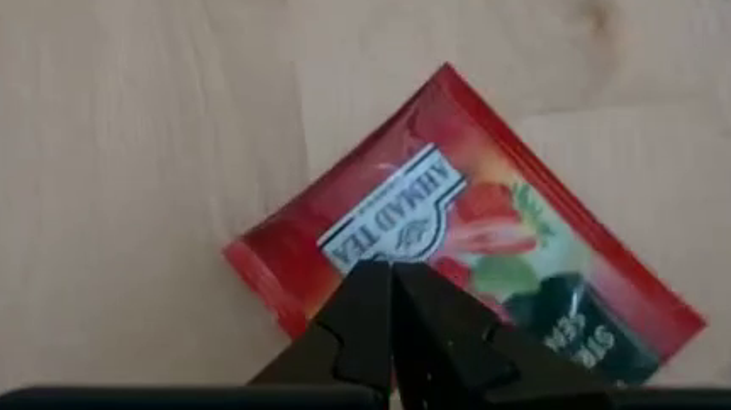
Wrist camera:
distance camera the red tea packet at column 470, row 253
0.110m
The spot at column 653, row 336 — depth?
0.111m
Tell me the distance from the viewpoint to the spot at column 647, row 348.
0.111m
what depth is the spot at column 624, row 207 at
0.122m
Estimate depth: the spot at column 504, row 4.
0.129m
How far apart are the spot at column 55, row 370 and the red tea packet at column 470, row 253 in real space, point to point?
0.087m
